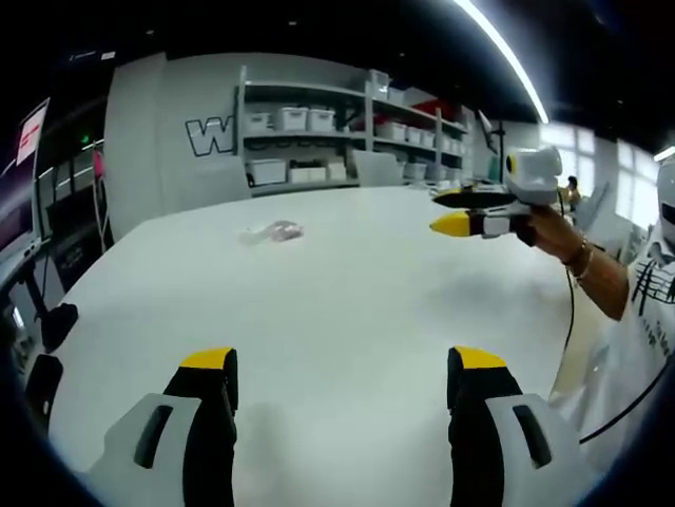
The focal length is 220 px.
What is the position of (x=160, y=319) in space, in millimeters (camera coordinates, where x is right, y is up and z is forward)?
(-211, -77, 191)

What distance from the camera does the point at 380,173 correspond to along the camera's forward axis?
1.536m

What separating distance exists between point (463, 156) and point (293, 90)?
3.378 m

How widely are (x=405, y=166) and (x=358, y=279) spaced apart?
11.458 feet

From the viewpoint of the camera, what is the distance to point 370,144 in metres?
2.572

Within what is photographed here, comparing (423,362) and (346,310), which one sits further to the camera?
(346,310)

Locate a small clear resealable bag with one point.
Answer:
(272, 231)

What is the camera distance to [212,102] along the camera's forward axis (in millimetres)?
1919

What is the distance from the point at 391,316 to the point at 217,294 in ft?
0.694

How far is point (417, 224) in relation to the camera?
535 millimetres

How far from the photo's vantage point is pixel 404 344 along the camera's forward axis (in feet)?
0.587

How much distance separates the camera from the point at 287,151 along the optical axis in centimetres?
269.1

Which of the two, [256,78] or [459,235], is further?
[256,78]

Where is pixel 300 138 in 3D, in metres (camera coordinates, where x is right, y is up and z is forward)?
(-0.524, 1.474, 2.584)

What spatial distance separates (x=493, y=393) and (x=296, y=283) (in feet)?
0.823

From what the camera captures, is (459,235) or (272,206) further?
(272,206)

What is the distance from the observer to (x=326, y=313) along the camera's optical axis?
224 millimetres

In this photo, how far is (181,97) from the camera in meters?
1.645

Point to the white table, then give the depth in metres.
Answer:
(349, 297), 0.252 metres
